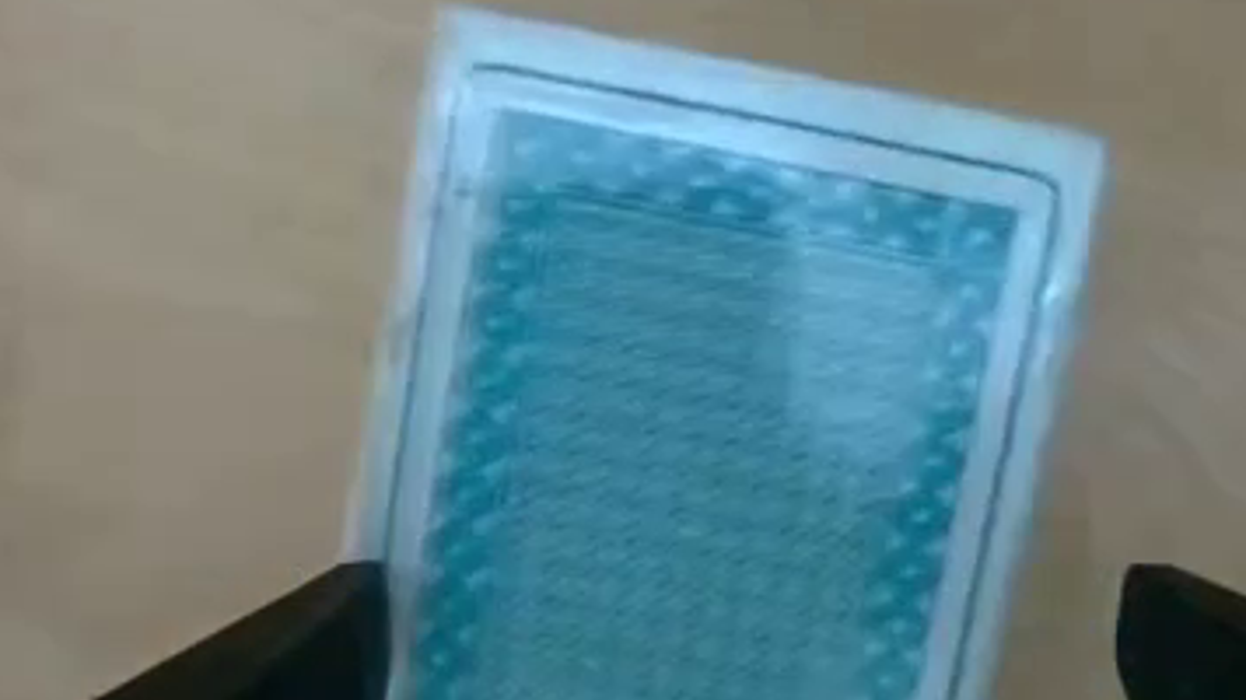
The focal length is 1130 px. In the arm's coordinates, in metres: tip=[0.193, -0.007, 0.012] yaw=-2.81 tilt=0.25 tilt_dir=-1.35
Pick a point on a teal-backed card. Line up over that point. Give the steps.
Teal-backed card: pixel (729, 481)
Where the gripper would land: (748, 592)
Gap right in the picture ≈ -0.001 m
Gap up in the picture ≈ 0.011 m
Picture right, in the arm's axes = (cos(yaw), sin(yaw)) = (cos(-2.81), sin(-2.81)) = (-0.946, -0.326)
Picture up, in the arm's axes = (-sin(yaw), cos(yaw)) = (0.326, -0.946)
Move = gap right × picture right + gap up × picture up = -0.001 × (-0.946, -0.326) + 0.011 × (0.326, -0.946) = (0.005, -0.010) m
Target = tip + move = (0.193, -0.007) + (0.005, -0.010) = (0.198, -0.017) m
Distance to move = √(0.005² + (-0.010)²) = 0.011 m
Lined up to begin with (within 0.02 m)? 0.011 < 0.02, so yes
